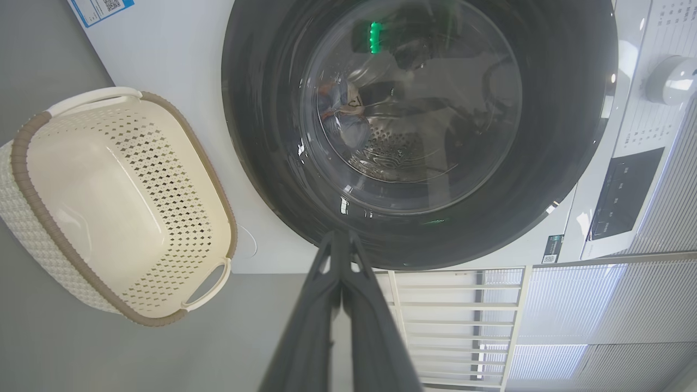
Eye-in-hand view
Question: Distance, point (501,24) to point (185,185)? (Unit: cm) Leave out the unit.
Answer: 52.5

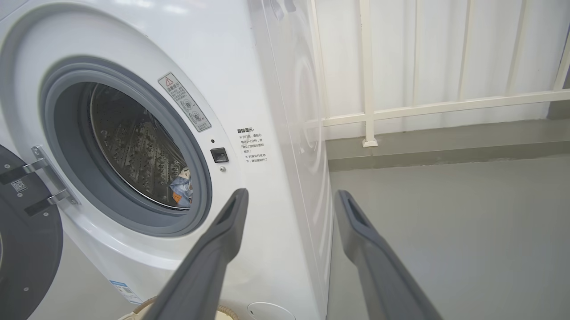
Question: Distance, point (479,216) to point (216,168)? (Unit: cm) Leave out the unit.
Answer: 83.0

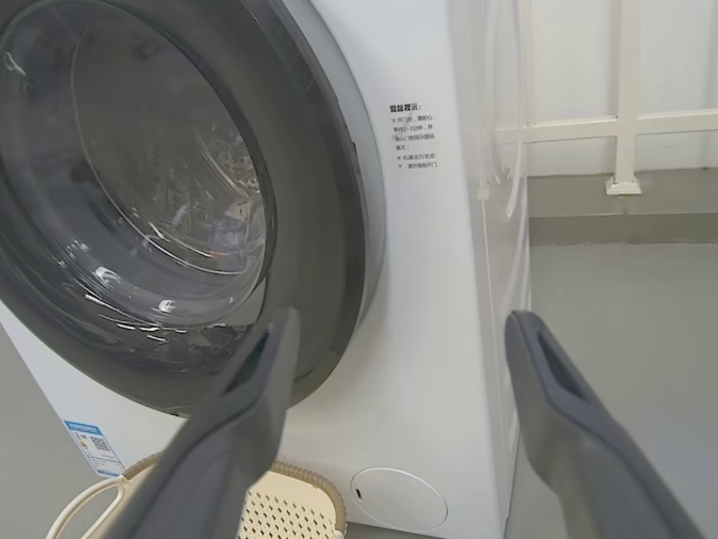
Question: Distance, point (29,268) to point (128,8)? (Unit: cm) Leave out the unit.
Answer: 31.1

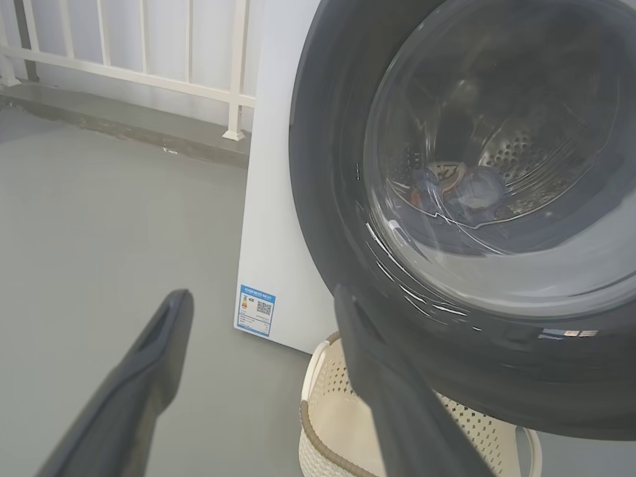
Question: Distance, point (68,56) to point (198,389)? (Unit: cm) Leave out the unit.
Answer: 135.7

